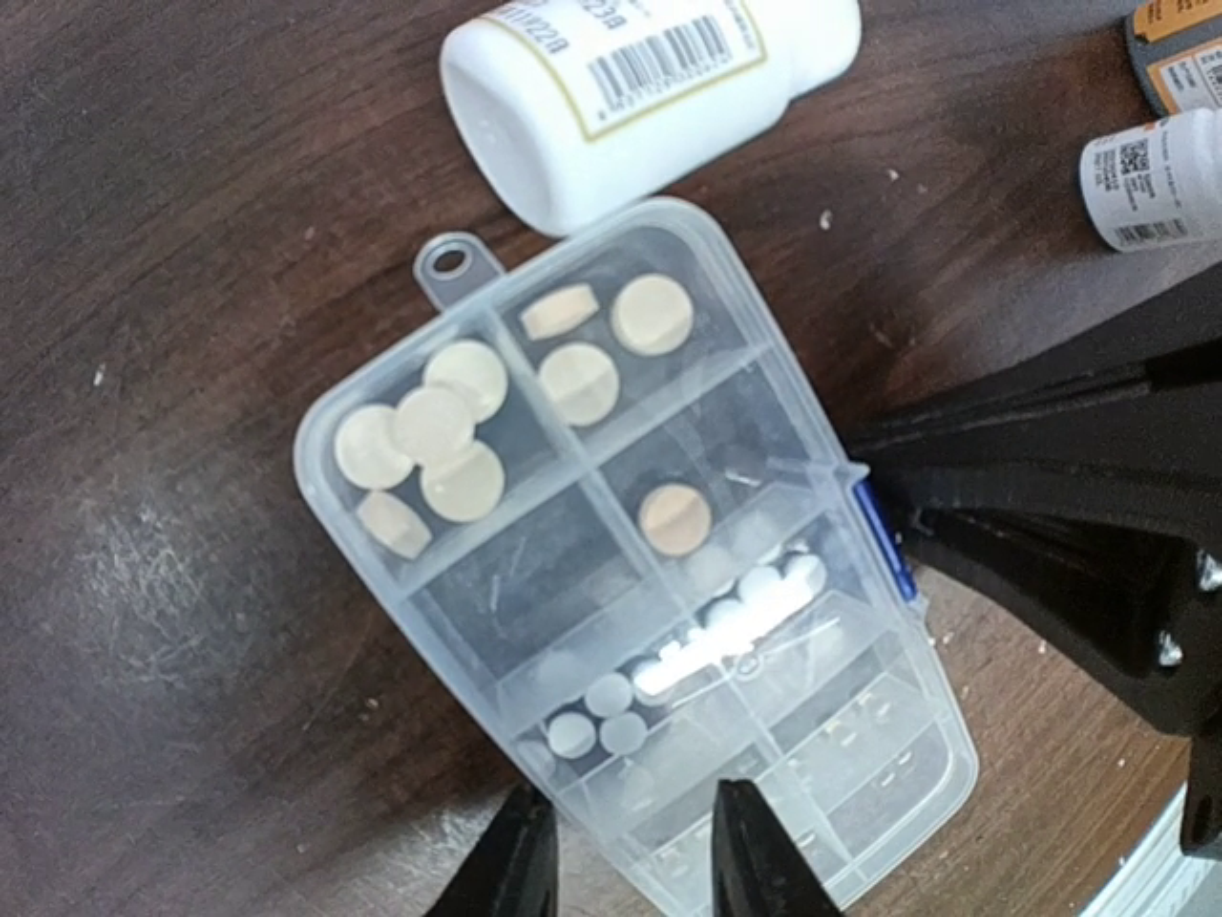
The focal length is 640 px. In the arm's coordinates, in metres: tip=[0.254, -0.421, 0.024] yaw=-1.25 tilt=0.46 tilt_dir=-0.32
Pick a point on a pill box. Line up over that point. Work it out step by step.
Pill box: pixel (634, 673)
Spot straight below the gripper: (630, 801)
Offset right in the picture ~ 0.001 m
Offset up in the picture ~ 0.023 m
Picture right, in the arm's axes = (cos(yaw), sin(yaw)) = (cos(-1.25), sin(-1.25)) = (0.315, -0.949)
Picture up, in the arm's axes = (-sin(yaw), cos(yaw)) = (0.949, 0.315)
Move = offset right * picture right + offset up * picture up = 0.001 * (0.315, -0.949) + 0.023 * (0.949, 0.315) = (0.022, 0.006) m
Goal = tip + move = (0.254, -0.421) + (0.022, 0.006) = (0.276, -0.415) m
Length of the move = sqrt(0.022**2 + 0.006**2) = 0.023 m
Lined up already (within 0.02 m)? 0.023 >= 0.02, so no
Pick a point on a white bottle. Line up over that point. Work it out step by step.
White bottle: pixel (587, 104)
Spot straight below the gripper: (630, 801)
Offset right in the picture ~ -0.012 m
Offset up in the picture ~ 0.097 m
Picture right, in the arm's axes = (cos(yaw), sin(yaw)) = (cos(-1.25), sin(-1.25)) = (0.315, -0.949)
Picture up, in the arm's axes = (-sin(yaw), cos(yaw)) = (0.949, 0.315)
Move = offset right * picture right + offset up * picture up = -0.012 * (0.315, -0.949) + 0.097 * (0.949, 0.315) = (0.088, 0.042) m
Goal = tip + move = (0.254, -0.421) + (0.088, 0.042) = (0.342, -0.379) m
Length of the move = sqrt(0.088**2 + 0.042**2) = 0.098 m
Lined up already (within 0.02 m)? 0.098 >= 0.02, so no
